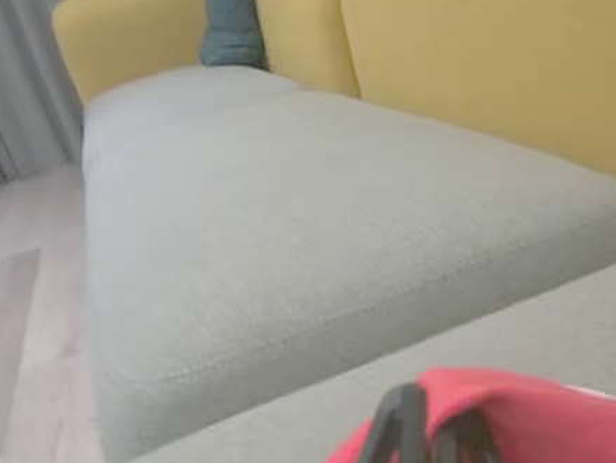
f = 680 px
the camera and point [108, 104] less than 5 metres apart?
Yep.
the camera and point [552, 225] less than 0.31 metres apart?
Nope.
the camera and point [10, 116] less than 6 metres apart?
Yep.
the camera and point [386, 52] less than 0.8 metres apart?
Nope.
